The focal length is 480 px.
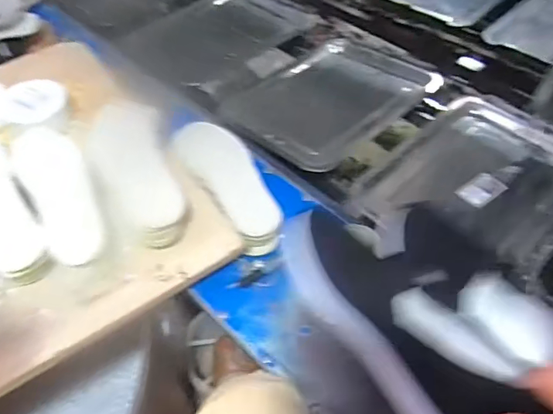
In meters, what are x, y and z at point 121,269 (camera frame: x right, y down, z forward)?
(-0.201, 0.080, 0.625)

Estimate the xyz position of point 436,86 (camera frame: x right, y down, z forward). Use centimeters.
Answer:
(29.5, -22.1, 89.2)

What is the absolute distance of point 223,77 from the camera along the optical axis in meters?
0.947

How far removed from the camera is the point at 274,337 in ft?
2.097

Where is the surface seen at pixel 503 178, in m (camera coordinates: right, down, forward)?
(0.366, -0.047, 0.782)

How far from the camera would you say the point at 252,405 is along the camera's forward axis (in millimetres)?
534

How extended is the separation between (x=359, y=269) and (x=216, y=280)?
221mm

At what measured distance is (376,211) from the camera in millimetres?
696

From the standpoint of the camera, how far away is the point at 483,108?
86.9 centimetres

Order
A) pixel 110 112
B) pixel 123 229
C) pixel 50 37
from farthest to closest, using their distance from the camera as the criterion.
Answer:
pixel 50 37
pixel 110 112
pixel 123 229

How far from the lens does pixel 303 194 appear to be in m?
0.759

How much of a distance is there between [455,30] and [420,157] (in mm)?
399

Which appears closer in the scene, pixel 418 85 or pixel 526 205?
pixel 526 205

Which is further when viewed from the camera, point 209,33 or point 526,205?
point 209,33

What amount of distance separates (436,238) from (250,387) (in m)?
0.276

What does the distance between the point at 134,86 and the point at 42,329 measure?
1.658ft

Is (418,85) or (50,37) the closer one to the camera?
(418,85)

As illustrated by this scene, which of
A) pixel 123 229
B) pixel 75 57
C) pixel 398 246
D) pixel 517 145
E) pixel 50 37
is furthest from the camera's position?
pixel 50 37

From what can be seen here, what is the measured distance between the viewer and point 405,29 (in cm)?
109.7

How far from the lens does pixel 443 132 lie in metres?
0.850

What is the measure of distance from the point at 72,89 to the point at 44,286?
43.4 centimetres

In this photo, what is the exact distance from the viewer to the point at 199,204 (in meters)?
0.706

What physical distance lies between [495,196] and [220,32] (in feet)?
2.024
